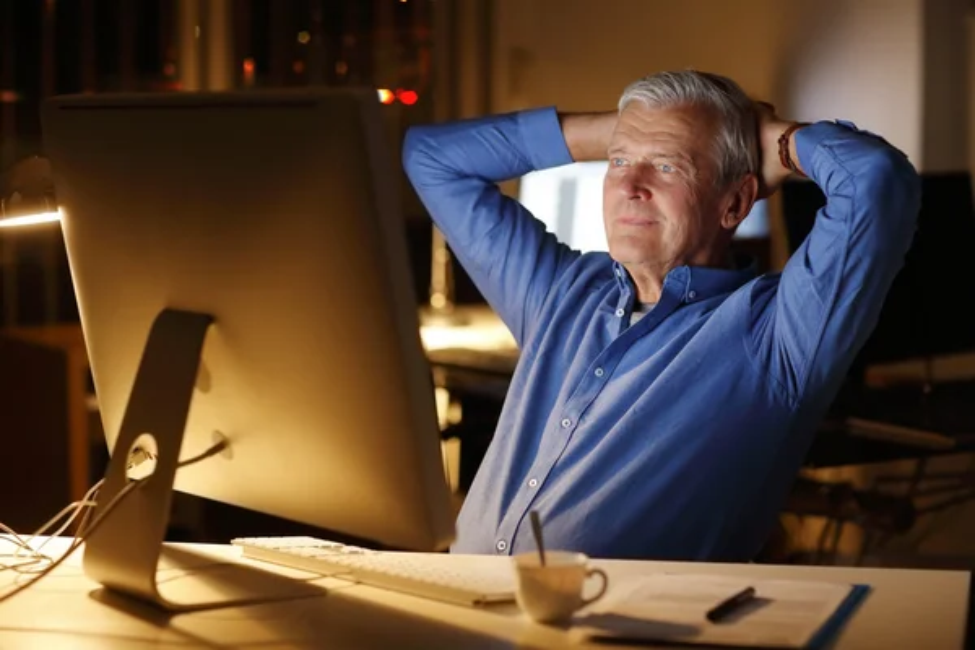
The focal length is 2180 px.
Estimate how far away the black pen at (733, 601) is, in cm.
234.4
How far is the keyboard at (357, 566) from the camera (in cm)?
260.5
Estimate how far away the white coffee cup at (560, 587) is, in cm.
233.8
